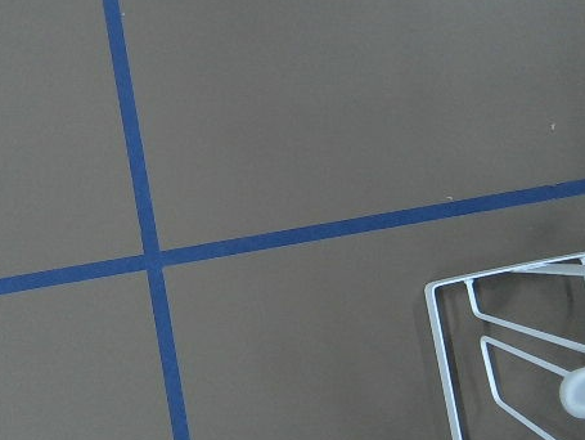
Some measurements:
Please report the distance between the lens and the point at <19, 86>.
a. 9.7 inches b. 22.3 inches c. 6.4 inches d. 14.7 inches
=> d
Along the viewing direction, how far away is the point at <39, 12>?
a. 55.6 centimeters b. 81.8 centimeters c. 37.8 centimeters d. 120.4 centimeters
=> c
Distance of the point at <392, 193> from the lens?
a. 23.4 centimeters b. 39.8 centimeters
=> b
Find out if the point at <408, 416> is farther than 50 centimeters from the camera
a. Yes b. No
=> b
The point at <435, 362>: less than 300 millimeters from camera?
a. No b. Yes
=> a
